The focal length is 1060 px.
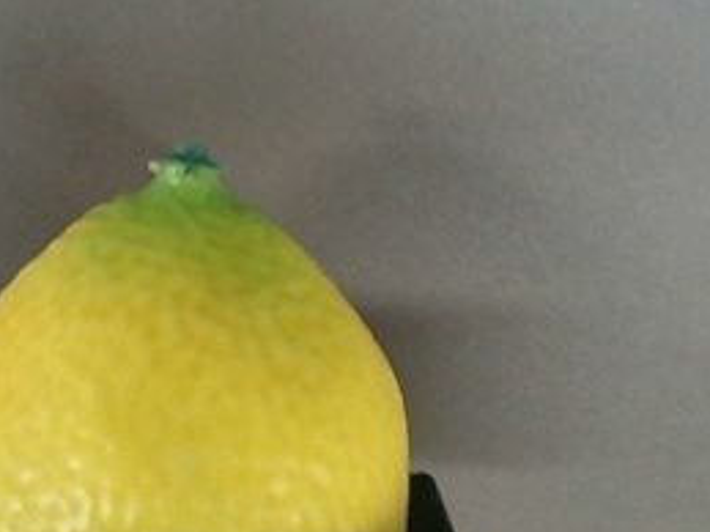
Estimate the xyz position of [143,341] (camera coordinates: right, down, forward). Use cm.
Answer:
(-2.4, 0.8, 12.1)

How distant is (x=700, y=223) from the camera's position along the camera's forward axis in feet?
0.551

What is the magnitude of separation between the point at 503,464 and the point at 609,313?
32 mm

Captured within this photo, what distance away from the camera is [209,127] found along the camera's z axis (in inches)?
6.26

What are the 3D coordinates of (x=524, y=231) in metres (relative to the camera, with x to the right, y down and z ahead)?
(0.026, -0.006, 0.168)

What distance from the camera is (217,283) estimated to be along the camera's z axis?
0.128 meters

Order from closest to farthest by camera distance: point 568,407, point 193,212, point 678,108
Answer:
point 193,212
point 678,108
point 568,407

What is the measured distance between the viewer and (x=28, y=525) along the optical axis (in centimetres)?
11.5

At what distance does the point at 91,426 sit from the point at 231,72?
0.202ft

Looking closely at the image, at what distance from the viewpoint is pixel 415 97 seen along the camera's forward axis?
158 millimetres

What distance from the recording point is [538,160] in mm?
163

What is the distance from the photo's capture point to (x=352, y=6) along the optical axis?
152mm

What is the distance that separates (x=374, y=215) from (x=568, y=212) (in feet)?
0.097

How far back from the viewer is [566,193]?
0.542 feet

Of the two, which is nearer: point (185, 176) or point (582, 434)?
point (185, 176)

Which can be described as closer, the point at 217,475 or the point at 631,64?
the point at 217,475

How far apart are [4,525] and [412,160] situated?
0.079 meters

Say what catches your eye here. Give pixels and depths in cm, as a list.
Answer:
- lemon (168, 484): 11.2 cm
